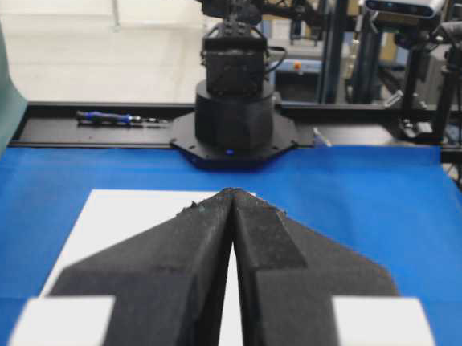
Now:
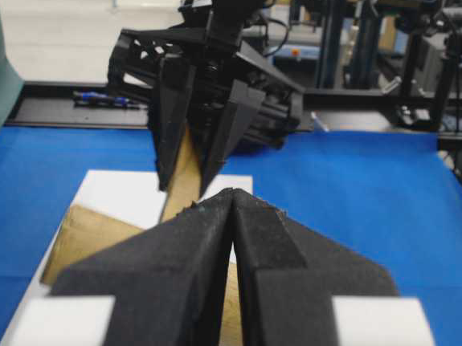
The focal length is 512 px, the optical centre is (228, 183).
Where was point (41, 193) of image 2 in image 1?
[45, 214]
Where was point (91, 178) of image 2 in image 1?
[94, 198]
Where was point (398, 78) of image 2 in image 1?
[400, 91]
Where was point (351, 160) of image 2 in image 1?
[354, 174]
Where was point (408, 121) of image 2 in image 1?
[411, 134]
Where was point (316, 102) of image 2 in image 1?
[319, 116]
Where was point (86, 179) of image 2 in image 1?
[90, 199]
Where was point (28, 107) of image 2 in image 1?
[32, 127]
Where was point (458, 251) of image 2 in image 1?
out of view
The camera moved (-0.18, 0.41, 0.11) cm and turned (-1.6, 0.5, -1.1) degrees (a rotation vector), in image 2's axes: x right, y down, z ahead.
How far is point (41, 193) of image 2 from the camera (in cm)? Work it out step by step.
Match in image 1: (45, 214)
Lens distortion: small
Without the rotation = (45, 214) rotated by (1.6, -0.5, 1.1) degrees = (40, 196)
Shift in y = 196 - 193 = 3 px, too small to triangulate
Depth ≈ 64.7 cm
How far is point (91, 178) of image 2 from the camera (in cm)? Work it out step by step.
Match in image 1: (94, 198)
Lens distortion: small
Without the rotation = (94, 198) rotated by (1.6, -0.5, 1.1) degrees = (89, 181)
Shift in y = 181 - 178 = 3 px, too small to triangulate
Depth ≈ 67.9 cm
